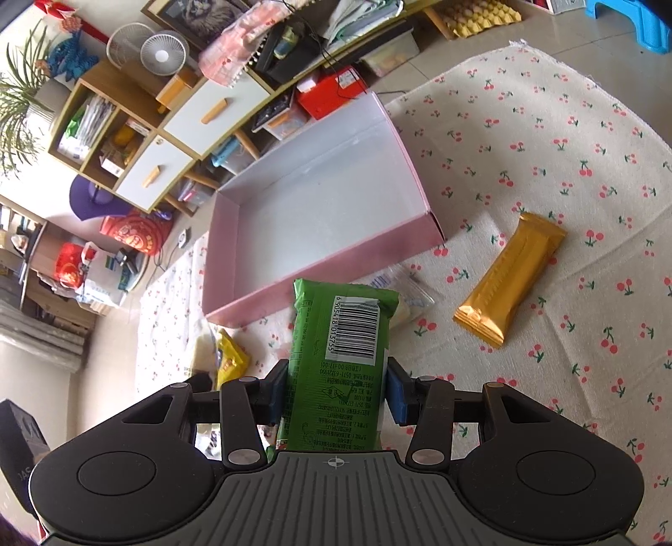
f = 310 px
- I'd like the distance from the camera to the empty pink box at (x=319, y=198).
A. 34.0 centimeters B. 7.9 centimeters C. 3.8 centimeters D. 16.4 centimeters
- A
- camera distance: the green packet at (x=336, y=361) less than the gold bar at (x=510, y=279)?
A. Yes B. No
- A
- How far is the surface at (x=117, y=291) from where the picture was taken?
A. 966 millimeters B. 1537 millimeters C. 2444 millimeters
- B
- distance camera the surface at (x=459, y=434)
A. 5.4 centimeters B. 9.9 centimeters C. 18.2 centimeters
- C
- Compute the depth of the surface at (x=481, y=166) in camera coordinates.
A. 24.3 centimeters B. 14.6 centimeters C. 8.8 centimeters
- A
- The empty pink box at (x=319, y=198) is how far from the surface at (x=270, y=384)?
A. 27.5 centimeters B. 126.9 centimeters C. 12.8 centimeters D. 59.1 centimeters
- A
